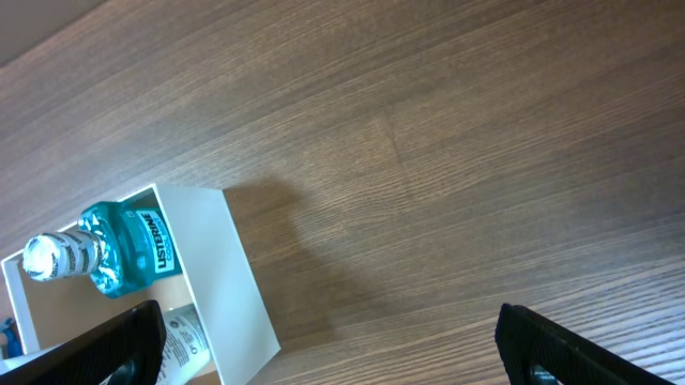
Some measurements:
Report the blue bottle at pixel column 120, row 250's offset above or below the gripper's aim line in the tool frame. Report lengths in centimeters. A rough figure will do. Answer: Go 8 centimeters down.
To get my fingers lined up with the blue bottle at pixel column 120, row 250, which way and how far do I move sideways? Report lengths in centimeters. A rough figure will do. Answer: 17 centimeters left or so.
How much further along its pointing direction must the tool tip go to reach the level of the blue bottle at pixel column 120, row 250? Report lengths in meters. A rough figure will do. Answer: 0.15 meters more.
